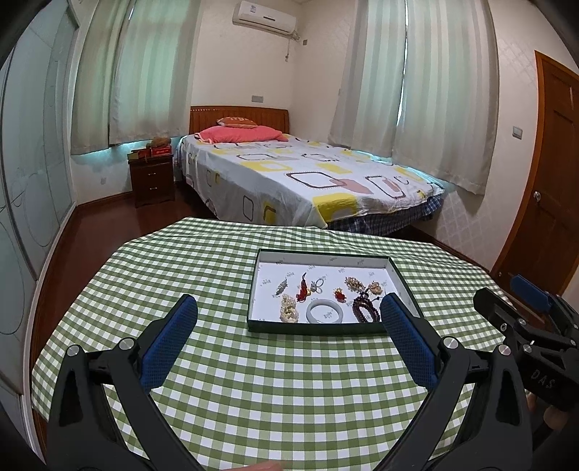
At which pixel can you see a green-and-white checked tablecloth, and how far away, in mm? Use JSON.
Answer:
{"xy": [253, 398], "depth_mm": 243}

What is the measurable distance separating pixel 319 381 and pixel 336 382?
26 millimetres

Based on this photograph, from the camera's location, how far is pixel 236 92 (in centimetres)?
225.5

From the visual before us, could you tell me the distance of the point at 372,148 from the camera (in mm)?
1871

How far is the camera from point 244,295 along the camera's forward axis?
16.61 inches

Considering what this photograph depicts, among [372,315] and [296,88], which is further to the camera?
[296,88]

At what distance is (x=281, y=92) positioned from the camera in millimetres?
2599

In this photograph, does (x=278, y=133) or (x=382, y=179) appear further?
(x=278, y=133)

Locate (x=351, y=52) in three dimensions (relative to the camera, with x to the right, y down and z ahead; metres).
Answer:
(0.623, -1.823, 1.622)

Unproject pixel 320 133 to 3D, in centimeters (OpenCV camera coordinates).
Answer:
(36.4, -119.0, 245.1)

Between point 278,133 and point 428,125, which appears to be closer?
point 428,125

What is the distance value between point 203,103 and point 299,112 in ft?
4.065

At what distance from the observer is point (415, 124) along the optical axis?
147.8 cm

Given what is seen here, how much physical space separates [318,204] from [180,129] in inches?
79.62

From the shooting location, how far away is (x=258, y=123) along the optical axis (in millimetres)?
2564

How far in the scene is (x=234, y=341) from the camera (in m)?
0.327

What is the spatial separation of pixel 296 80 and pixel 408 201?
2350mm

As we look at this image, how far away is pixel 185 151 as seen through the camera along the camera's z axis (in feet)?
6.051
